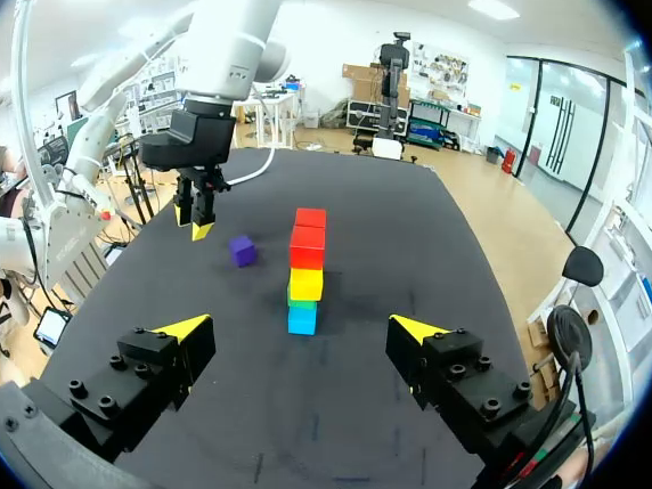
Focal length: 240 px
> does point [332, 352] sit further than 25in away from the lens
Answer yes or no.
No
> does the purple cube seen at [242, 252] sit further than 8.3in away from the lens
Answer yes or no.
Yes
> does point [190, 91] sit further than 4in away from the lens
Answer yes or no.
Yes
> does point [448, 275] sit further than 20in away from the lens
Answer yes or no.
No
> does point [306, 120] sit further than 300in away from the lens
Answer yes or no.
No
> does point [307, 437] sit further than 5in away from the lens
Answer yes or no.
Yes
